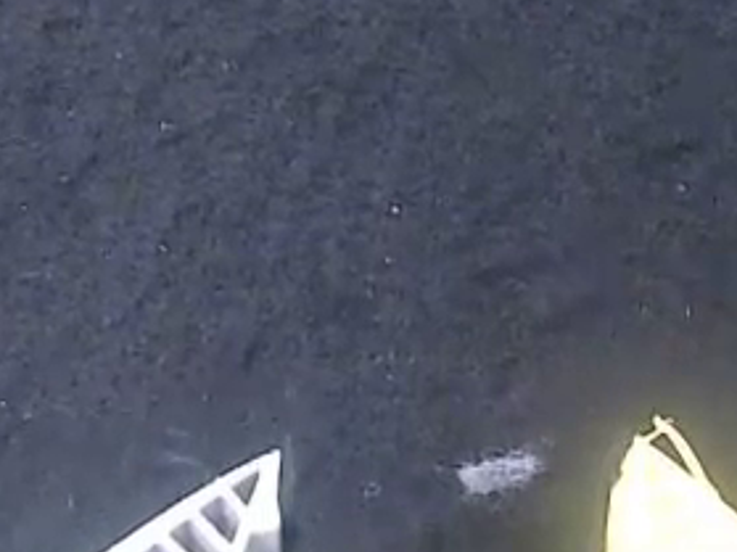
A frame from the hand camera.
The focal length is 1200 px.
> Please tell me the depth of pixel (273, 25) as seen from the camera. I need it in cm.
22.6cm
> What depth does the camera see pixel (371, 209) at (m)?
0.209m
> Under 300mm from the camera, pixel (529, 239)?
yes
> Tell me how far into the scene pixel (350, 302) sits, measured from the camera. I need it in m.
0.201m
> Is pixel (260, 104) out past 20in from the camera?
no
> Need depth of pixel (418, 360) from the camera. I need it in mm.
197mm
